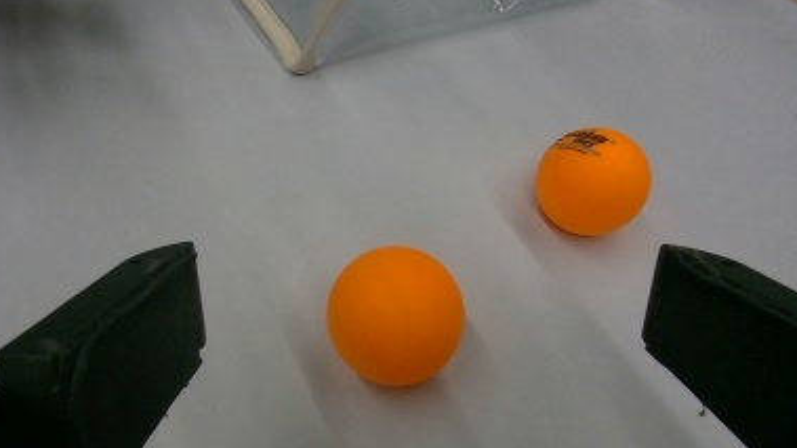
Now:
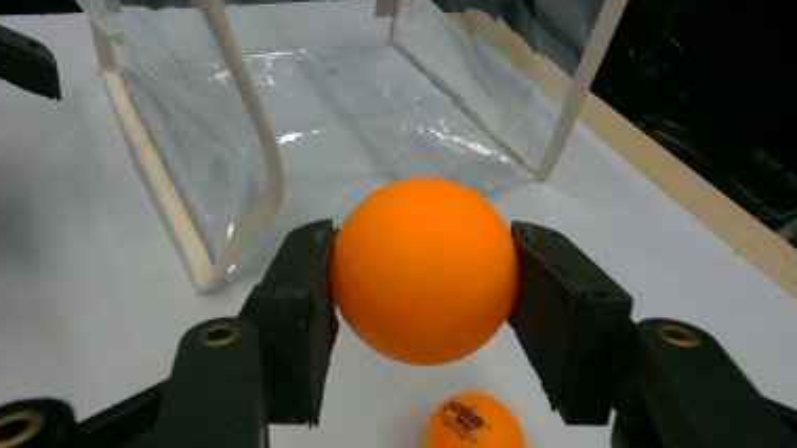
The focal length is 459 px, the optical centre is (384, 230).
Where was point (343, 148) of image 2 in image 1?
out of view
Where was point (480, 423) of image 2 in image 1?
[603, 140]
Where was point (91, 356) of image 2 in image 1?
[193, 120]
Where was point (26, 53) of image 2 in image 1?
out of view
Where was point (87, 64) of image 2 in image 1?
out of view
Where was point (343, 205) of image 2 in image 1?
[426, 7]
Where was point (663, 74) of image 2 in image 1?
out of view
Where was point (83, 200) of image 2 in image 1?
[167, 4]
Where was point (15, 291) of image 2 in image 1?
[117, 71]
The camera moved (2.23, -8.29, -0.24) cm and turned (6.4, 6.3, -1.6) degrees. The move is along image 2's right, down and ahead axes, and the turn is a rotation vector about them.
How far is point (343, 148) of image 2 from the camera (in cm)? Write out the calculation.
Match in image 1: out of view, so can't triangulate
Depth by eye ≈ 31.6 cm
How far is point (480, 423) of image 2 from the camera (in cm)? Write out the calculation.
Match in image 1: (603, 140)
Lens distortion: small
With the camera's turn undone = (603, 140) rotated by (-6.4, -6.3, 1.6) degrees = (543, 200)
Parallax in y = 200 − 423 = -223 px
Pixels from centre = 200 − 230 = -30 px
Depth = (focal length × move down − pixels from centre × move ahead) ÷ parallax = (459 × (-8.29) − (-30) × (-0.24)) ÷ (-223) = (-3805.11 − 7.2) ÷ (-223) = -3812.31 ÷ (-223) = 17.1 cm
